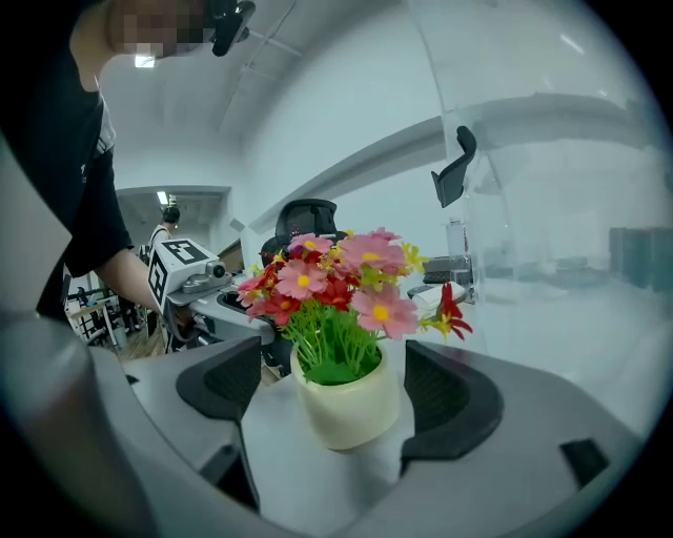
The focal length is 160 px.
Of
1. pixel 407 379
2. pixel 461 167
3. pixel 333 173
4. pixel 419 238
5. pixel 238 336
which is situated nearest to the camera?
pixel 407 379

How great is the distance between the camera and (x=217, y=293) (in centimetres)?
17.8

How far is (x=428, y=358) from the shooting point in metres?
0.06

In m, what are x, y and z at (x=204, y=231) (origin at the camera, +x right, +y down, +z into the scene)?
(-3.870, -1.019, 3.964)

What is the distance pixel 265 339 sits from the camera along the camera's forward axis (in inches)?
5.98

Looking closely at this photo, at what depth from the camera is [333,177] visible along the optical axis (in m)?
1.11

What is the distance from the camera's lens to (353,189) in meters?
1.05

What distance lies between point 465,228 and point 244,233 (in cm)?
249.5

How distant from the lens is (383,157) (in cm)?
85.8

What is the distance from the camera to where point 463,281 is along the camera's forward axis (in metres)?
0.40

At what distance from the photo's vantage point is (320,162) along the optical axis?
3.359ft

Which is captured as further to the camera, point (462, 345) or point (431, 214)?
point (431, 214)

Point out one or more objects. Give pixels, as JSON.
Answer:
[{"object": "cream pot", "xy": [347, 405]}]

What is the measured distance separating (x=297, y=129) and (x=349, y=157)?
28.44 inches

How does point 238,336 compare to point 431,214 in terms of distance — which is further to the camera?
point 431,214

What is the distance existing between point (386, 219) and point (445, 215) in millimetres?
343

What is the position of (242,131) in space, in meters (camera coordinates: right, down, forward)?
(-1.492, -2.208, 1.933)

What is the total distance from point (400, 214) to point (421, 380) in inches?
37.28
